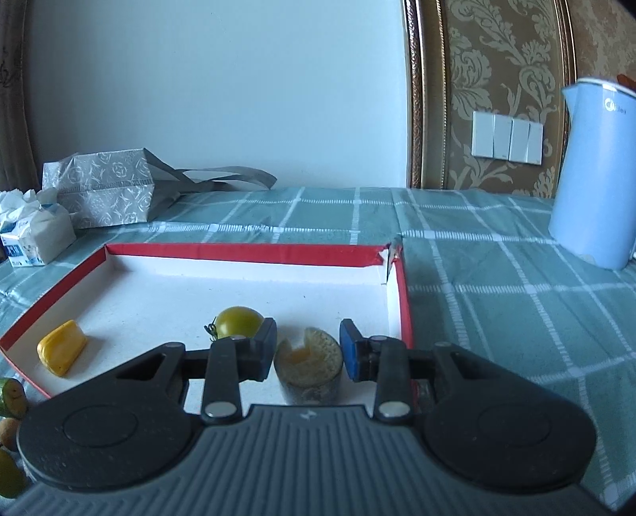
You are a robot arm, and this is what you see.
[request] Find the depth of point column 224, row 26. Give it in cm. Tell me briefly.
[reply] 51cm or so.
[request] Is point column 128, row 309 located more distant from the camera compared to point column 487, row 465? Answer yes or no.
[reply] Yes
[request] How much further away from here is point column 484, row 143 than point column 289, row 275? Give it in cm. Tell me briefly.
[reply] Point column 484, row 143 is farther by 21cm.
